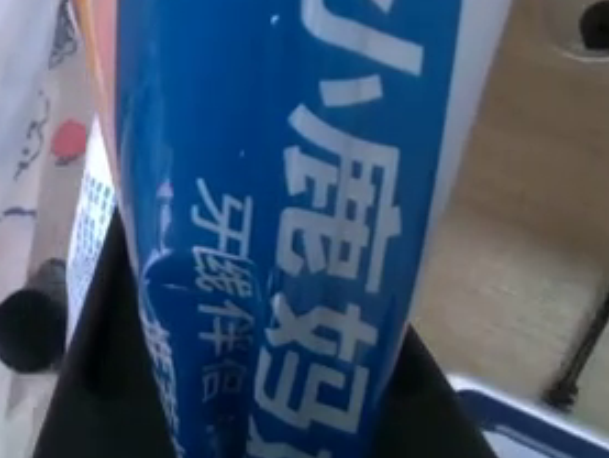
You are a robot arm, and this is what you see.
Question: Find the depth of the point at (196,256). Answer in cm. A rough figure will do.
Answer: 6

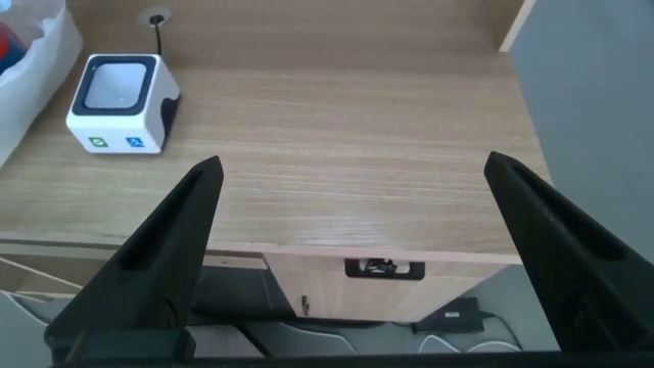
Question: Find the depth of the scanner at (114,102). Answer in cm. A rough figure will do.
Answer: 39

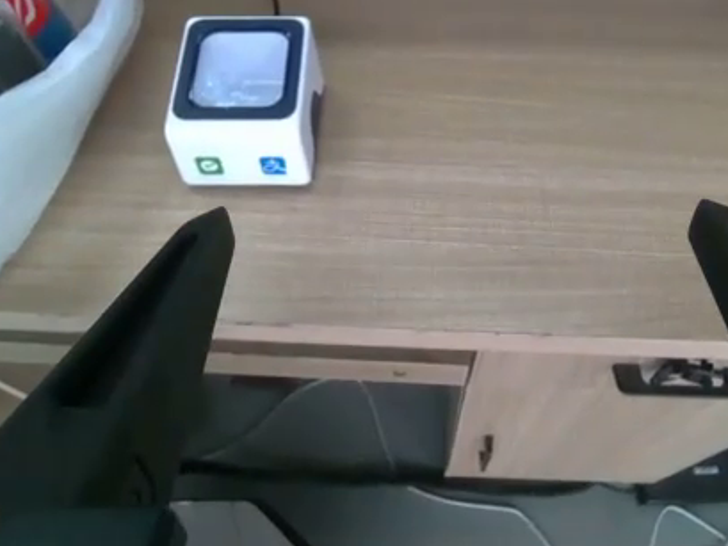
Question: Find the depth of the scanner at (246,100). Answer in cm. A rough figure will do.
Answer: 40

